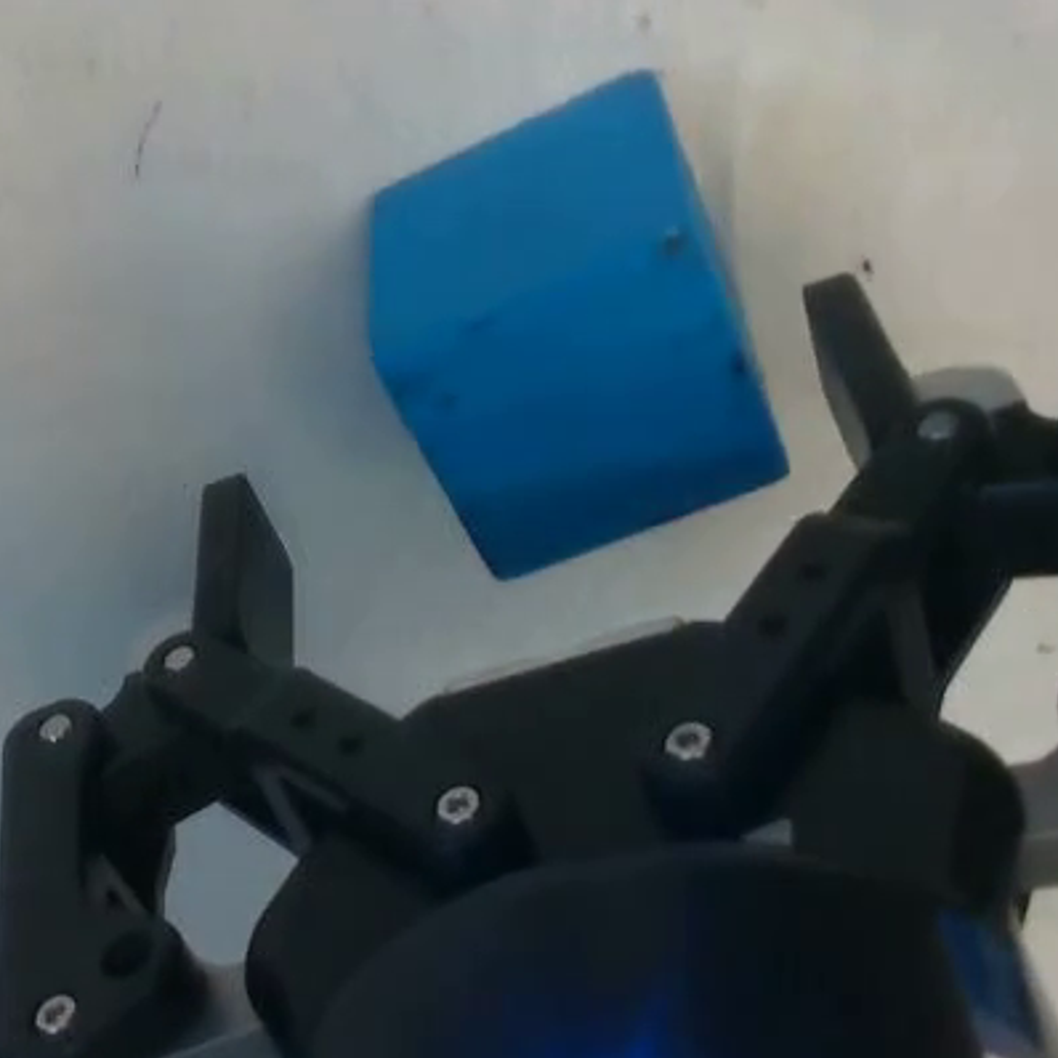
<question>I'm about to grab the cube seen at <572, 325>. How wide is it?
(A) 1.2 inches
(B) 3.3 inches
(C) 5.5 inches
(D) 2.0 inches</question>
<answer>(D) 2.0 inches</answer>
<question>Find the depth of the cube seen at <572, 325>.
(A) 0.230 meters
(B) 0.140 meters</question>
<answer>(A) 0.230 meters</answer>
